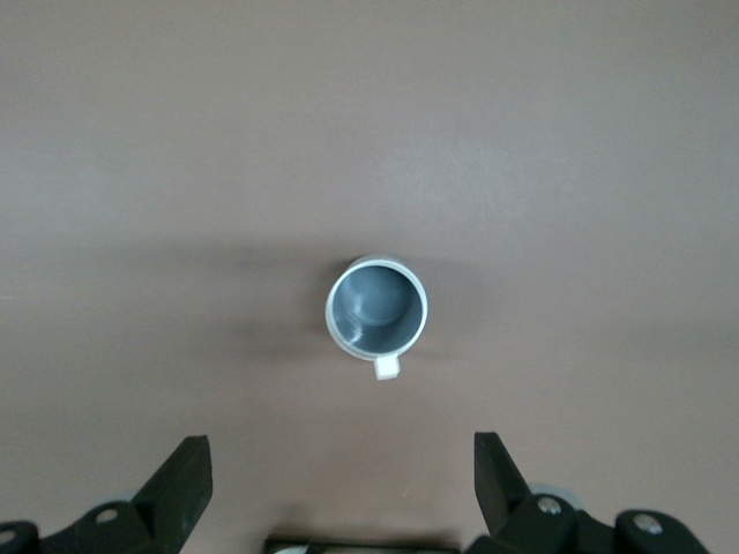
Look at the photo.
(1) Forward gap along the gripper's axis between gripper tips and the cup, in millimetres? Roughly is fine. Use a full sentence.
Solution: The fingertips would come level with the cup after a forward move of 292 mm.
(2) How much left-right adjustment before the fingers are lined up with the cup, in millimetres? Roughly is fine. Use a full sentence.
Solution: The TCP must translate sideways to align with the cup, by 19 mm to the right.
